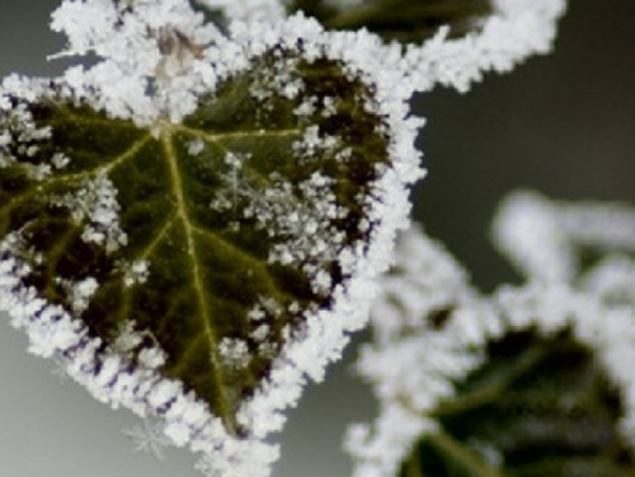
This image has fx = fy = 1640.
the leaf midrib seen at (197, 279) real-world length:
3.5 centimeters.
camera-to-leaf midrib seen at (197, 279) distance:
18.7 centimeters.
